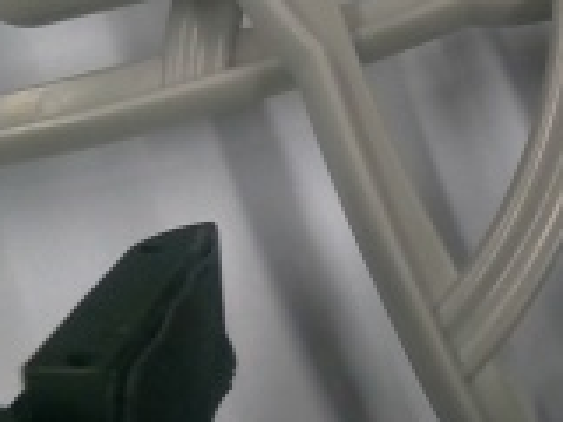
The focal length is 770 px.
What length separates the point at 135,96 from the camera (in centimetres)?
10.7

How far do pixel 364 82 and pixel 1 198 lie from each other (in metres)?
0.06

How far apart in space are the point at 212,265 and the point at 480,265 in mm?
33

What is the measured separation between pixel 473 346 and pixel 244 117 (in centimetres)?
5.3

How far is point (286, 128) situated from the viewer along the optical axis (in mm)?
122

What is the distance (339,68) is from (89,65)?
4.9cm

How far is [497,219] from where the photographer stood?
0.310ft

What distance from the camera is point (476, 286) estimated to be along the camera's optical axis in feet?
0.30

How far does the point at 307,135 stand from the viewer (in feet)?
0.40

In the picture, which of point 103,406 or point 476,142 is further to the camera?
point 476,142

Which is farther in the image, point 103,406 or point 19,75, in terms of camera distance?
point 19,75

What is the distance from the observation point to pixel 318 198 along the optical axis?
121mm

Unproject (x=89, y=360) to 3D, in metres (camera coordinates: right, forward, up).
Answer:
(-0.016, 0.067, -0.013)

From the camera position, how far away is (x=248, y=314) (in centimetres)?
11.9

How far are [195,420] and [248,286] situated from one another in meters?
0.04

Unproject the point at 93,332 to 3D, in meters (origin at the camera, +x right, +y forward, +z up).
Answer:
(-0.016, 0.070, -0.011)

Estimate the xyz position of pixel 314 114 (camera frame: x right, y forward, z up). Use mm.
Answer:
(4, 94, 12)

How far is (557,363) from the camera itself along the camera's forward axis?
0.12 metres

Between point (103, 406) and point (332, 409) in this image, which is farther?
point (332, 409)

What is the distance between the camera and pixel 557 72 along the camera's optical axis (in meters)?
0.10

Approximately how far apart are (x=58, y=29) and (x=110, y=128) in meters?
0.03
